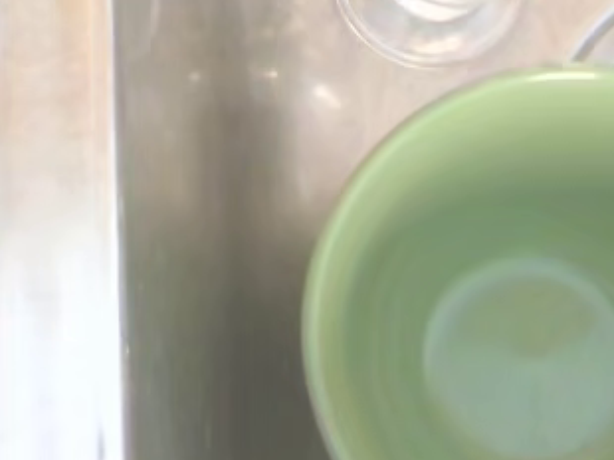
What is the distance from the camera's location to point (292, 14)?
0.407 m

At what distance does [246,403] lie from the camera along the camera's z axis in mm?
382

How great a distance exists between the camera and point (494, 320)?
0.363m

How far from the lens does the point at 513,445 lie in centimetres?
35.8

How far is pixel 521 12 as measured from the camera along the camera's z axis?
404 millimetres
